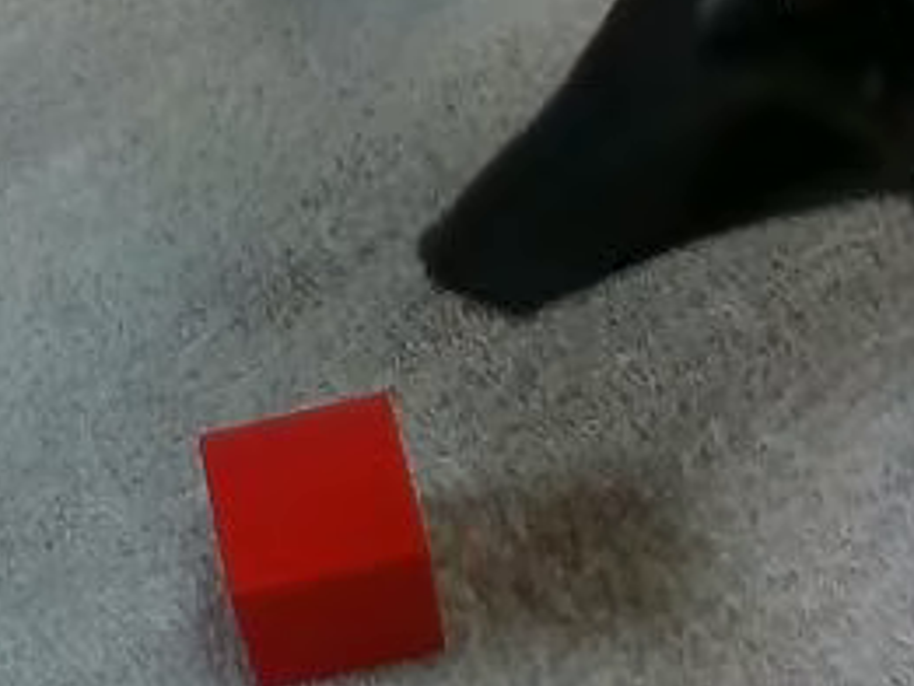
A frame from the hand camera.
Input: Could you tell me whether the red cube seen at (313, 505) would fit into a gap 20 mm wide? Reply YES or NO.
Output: NO
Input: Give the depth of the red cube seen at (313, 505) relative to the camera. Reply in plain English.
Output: The red cube seen at (313, 505) lies at roughly 39.8 cm from the camera.
